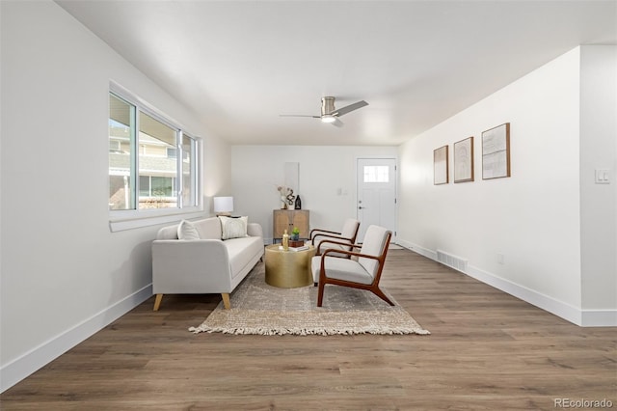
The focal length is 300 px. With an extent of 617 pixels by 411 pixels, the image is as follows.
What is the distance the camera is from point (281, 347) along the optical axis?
221 cm

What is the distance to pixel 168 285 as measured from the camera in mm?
2873

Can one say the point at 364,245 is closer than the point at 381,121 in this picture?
Yes

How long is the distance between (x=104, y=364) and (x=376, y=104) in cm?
400

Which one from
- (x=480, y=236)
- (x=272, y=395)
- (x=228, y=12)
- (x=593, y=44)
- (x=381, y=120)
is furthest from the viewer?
(x=381, y=120)

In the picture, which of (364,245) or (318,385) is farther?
(364,245)

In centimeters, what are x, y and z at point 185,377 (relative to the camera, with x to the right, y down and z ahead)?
(-76, 106, 183)

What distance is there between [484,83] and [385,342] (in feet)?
9.98

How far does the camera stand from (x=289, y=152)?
723 cm

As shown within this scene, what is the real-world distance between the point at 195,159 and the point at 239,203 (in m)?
2.22

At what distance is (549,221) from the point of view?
9.57 feet

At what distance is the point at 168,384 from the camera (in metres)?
1.76

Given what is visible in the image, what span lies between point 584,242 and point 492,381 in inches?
67.4

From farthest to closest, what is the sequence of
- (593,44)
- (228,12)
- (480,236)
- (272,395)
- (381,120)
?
(381,120)
(480,236)
(593,44)
(228,12)
(272,395)

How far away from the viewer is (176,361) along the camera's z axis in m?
2.02

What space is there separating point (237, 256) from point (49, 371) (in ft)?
5.78

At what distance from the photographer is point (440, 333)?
2.44 meters

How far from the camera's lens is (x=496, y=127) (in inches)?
144

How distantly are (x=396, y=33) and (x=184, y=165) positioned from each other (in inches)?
148

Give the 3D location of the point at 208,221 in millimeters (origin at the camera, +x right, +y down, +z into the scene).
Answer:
(-1473, 235, 4375)

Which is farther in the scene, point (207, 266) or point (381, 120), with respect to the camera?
point (381, 120)

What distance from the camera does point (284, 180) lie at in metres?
7.23

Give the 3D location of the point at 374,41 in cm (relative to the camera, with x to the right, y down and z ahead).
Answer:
(55, -137, 247)
